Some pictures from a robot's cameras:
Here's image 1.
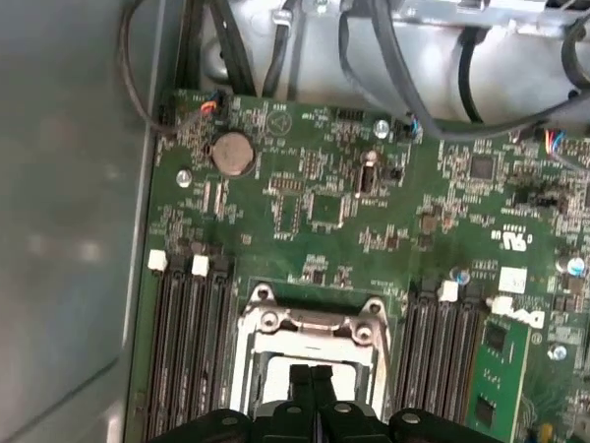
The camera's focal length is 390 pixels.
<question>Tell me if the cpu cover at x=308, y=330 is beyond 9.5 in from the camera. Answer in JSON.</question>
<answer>{"value": false}</answer>
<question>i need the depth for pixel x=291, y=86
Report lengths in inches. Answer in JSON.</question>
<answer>{"value_in": 8.3}</answer>
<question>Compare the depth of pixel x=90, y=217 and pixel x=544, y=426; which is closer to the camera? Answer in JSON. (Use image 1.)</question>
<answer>{"value": "pixel x=90, y=217"}</answer>
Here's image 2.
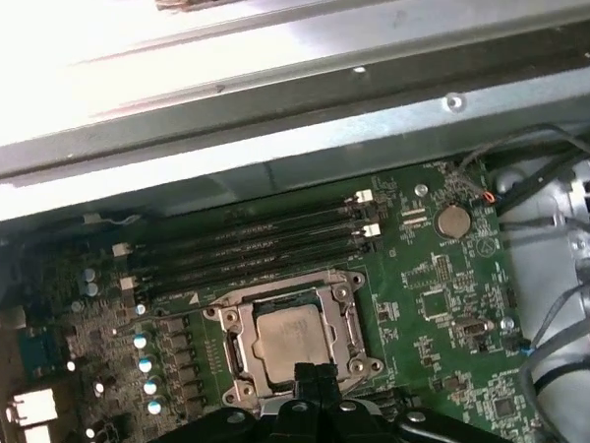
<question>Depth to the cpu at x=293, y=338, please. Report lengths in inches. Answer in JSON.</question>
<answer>{"value_in": 9.2}</answer>
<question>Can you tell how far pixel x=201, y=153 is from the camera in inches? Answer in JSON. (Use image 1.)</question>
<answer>{"value_in": 7.7}</answer>
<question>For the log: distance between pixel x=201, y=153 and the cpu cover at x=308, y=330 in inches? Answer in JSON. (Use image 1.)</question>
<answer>{"value_in": 4.0}</answer>
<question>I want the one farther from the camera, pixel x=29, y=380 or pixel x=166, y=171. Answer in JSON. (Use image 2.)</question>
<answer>{"value": "pixel x=29, y=380"}</answer>
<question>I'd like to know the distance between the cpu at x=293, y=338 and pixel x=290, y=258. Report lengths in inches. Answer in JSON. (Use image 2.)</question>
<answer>{"value_in": 1.9}</answer>
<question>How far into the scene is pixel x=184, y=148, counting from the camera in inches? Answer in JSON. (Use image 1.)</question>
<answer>{"value_in": 7.7}</answer>
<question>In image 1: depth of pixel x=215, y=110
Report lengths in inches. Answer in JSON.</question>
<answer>{"value_in": 7.0}</answer>
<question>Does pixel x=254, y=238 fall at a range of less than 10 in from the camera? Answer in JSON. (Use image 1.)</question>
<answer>{"value": true}</answer>
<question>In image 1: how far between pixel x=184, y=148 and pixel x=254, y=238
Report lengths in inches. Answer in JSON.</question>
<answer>{"value_in": 2.2}</answer>
